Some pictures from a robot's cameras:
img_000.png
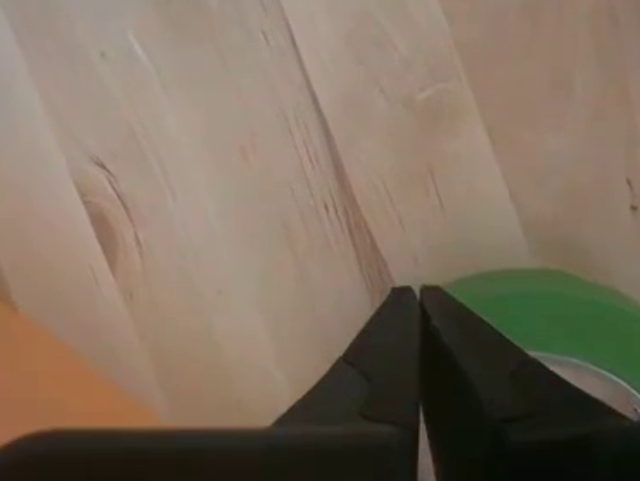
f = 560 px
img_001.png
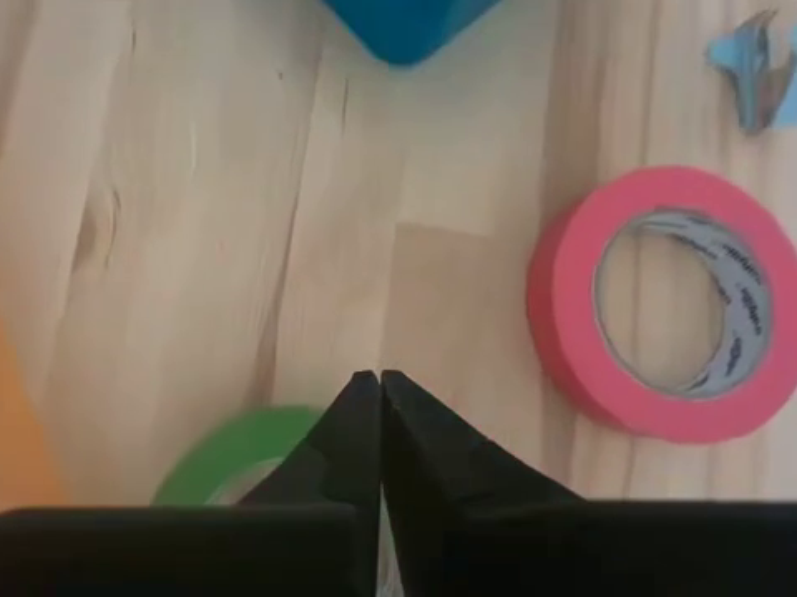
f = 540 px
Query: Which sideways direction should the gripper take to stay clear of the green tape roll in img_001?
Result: right
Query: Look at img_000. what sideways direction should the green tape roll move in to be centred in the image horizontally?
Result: left
